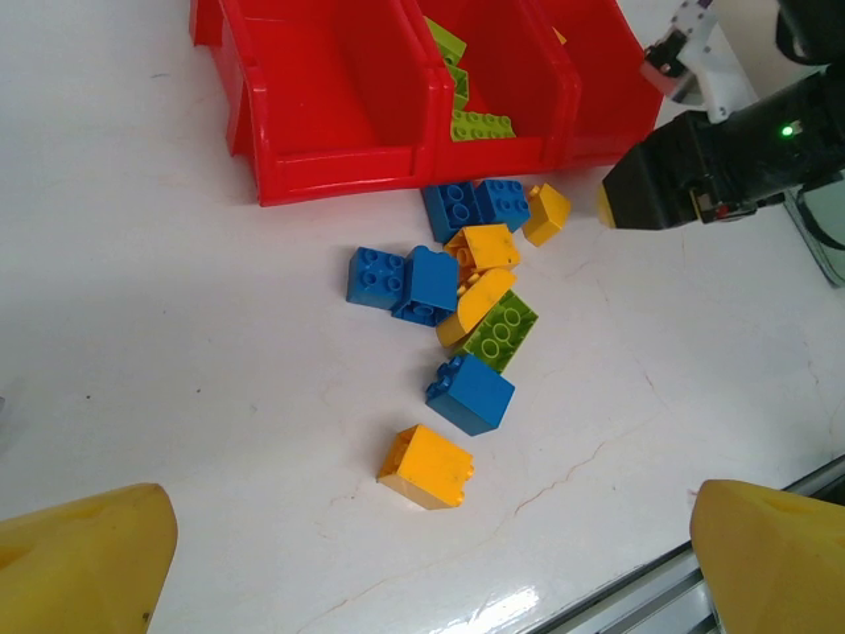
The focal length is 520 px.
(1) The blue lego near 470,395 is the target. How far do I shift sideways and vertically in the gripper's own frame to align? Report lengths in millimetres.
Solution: Move the gripper 25 mm right and 105 mm down.
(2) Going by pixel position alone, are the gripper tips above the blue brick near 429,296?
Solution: No.
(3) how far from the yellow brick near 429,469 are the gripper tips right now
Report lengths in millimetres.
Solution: About 196 mm from the yellow brick near 429,469.
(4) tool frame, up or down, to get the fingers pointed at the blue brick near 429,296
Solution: Go down.
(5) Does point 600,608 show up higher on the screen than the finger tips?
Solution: No.
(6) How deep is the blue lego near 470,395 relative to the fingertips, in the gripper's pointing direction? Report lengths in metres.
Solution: Close to 0.190 m.
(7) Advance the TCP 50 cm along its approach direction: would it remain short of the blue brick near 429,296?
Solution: No.
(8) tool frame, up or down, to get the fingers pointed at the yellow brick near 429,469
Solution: Go down.
